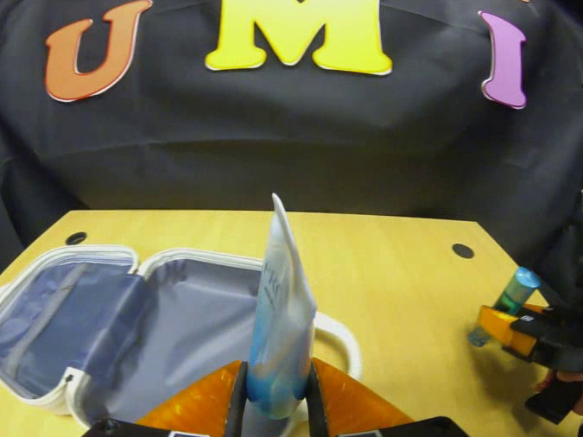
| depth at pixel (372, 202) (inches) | 23 |
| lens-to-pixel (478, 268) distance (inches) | 17 |
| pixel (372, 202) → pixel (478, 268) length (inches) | 11 |
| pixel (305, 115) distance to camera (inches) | 19 |
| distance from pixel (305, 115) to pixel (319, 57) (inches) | 5 |
